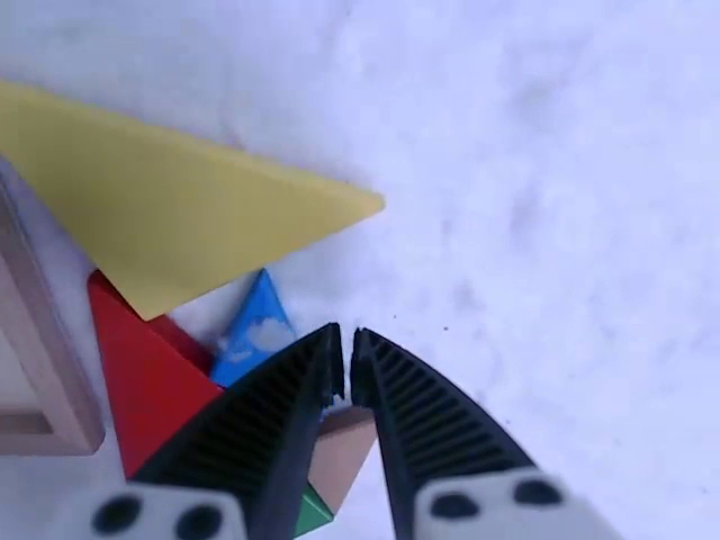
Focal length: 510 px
Need the closer of the yellow triangle at 169,213 and the spot at pixel 6,483 to the camera.
(1) the yellow triangle at 169,213
(2) the spot at pixel 6,483

(1) the yellow triangle at 169,213

Does the spot at pixel 27,240 sit beyond the 7.8 cm mark from the camera?
(1) Yes
(2) No

(1) Yes

Say how far the yellow triangle at 169,213 is from the small blue triangle at 253,326.
(1) 3 cm
(2) 2 cm

(1) 3 cm

What distance separates the spot at pixel 612,466 from the camera?
(1) 16 cm
(2) 32 cm
(3) 8 cm

(1) 16 cm

ok so the spot at pixel 88,20 and the small blue triangle at 253,326, which one is further away from the camera in this shot
(1) the small blue triangle at 253,326
(2) the spot at pixel 88,20

(1) the small blue triangle at 253,326

Which one's nearer, the spot at pixel 496,330 or the spot at pixel 397,162?
(1) the spot at pixel 397,162
(2) the spot at pixel 496,330

(1) the spot at pixel 397,162

